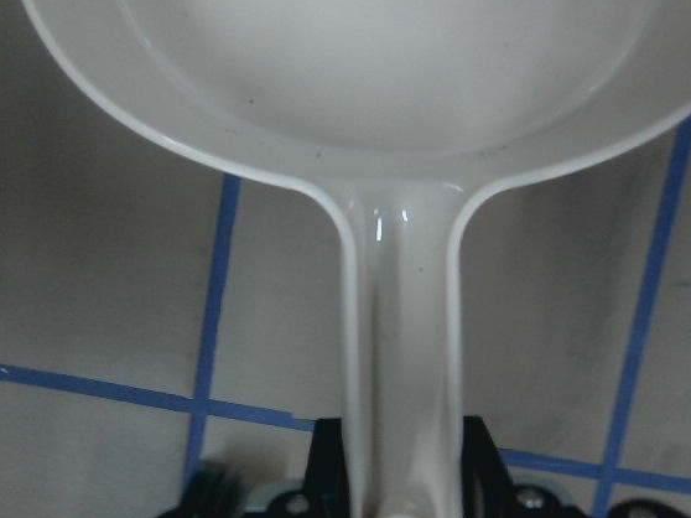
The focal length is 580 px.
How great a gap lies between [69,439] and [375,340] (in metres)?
0.281

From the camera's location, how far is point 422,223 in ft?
0.479

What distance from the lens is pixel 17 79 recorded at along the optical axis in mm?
315

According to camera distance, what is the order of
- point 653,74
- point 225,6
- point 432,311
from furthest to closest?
point 225,6
point 653,74
point 432,311

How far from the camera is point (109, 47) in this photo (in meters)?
0.166

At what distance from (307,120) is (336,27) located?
0.036 m

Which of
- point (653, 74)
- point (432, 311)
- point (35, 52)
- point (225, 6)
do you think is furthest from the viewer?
point (35, 52)

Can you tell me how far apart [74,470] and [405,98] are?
0.300m

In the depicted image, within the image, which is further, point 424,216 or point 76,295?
point 76,295

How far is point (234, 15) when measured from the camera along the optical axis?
0.652 feet

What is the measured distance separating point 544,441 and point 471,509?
22.6 cm

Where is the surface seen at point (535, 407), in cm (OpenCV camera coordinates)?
(11.1, 8.6, 33.6)

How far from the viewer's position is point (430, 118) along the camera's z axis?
200 mm

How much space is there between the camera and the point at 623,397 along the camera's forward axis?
33.3cm

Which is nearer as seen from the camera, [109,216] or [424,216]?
[424,216]

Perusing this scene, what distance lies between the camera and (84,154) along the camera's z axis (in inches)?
12.61

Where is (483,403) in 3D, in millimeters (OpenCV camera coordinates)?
(81, 84, 336)

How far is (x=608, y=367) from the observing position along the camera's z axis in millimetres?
330

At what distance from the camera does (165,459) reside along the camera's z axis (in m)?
0.348

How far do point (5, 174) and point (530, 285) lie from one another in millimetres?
302

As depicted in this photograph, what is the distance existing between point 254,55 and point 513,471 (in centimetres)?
27.7

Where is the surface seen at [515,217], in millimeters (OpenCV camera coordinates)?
(95, -23, 319)

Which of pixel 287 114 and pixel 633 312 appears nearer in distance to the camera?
pixel 287 114
